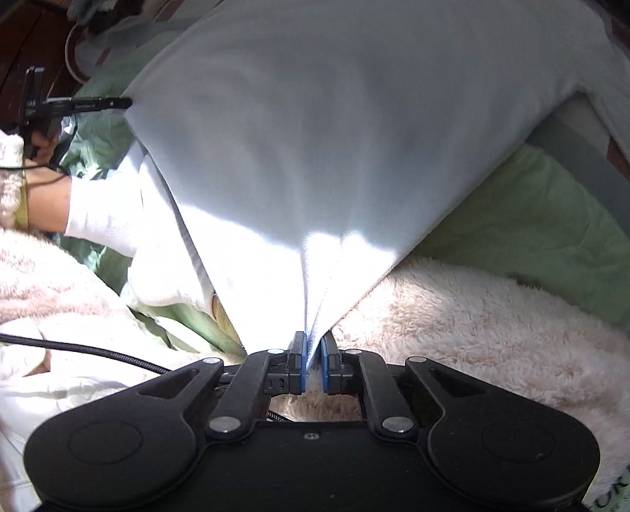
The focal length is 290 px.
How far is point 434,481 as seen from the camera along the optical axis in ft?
0.130

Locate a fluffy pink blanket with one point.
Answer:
(492, 327)

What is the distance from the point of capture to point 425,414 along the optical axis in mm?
69

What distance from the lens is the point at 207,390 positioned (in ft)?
0.245

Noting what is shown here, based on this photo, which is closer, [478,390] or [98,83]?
[478,390]

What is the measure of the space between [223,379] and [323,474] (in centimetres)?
5.1

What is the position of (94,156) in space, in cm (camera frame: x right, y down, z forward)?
(-41.8, -22.5, 42.0)

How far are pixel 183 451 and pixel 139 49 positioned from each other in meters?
0.667

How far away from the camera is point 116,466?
3.6 centimetres

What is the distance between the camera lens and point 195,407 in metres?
0.065

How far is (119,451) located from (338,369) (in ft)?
0.244

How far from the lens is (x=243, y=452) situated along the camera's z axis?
0.049 meters

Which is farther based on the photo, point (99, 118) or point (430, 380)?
point (99, 118)

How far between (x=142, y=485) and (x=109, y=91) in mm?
659

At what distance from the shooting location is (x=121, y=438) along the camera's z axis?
44 mm

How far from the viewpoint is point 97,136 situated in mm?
406

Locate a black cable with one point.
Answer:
(99, 353)

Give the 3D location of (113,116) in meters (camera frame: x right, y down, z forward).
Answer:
(-0.352, -0.280, 0.381)

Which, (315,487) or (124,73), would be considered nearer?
(315,487)
